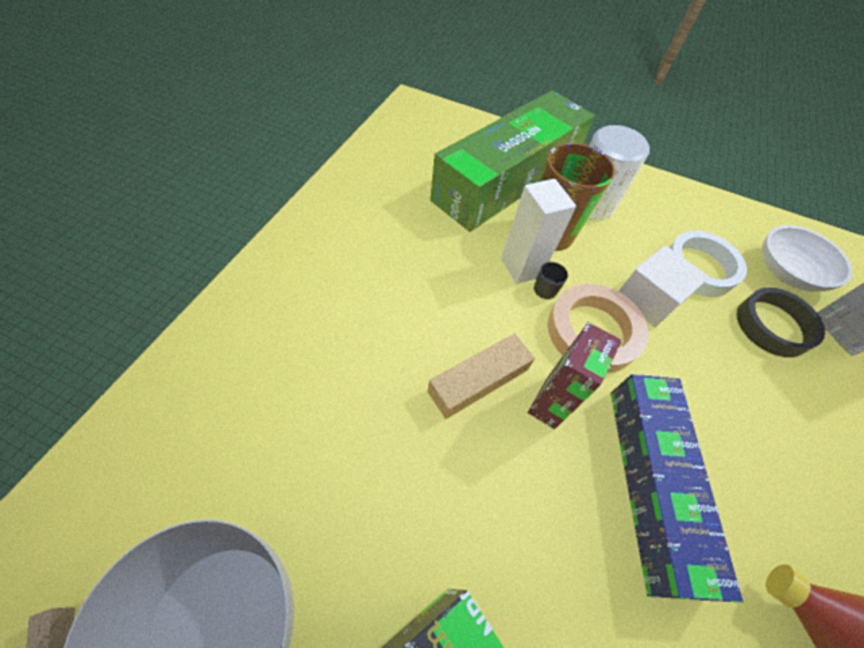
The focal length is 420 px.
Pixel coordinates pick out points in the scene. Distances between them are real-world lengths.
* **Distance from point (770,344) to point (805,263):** 7 inches
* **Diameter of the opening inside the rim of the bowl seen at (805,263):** 4 inches
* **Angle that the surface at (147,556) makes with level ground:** 84 degrees
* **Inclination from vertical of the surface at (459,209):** 0 degrees
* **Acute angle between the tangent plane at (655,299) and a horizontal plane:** 90 degrees
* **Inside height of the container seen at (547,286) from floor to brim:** 1 inch
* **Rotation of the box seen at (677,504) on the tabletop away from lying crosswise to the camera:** 87 degrees
